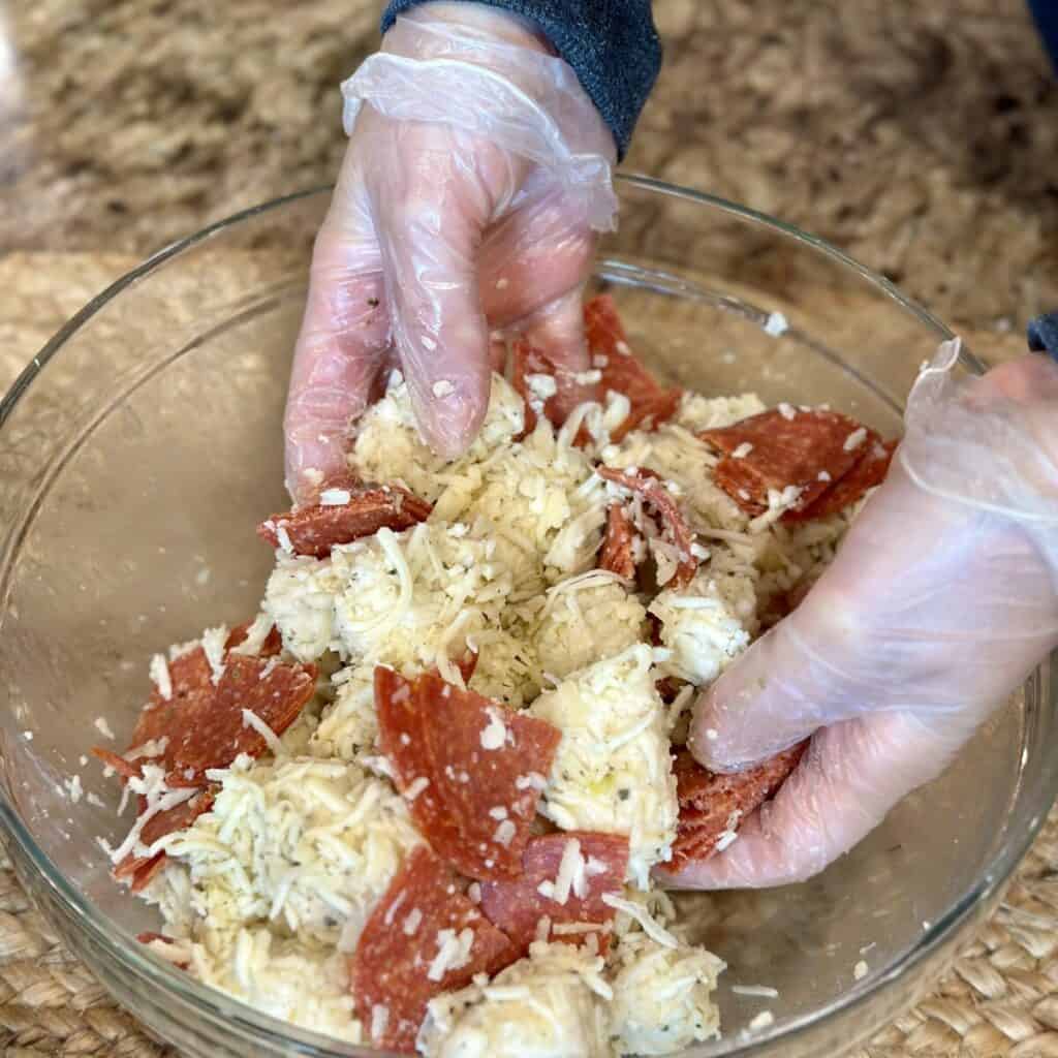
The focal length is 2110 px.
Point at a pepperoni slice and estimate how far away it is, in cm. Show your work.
Pixel: (464, 769)
Opposite edges: (383, 667), (521, 871)
Size in pixels = √((521 − 383)² + (871 − 667)²) = 246 px
Actual size ≈ 6.0 cm
Distance = focal length × actual size ÷ size in pixels = 2110 × 6.0 ÷ 246 = 51.5 cm
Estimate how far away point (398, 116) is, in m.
0.583
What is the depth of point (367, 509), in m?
0.564
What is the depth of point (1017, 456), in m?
0.482
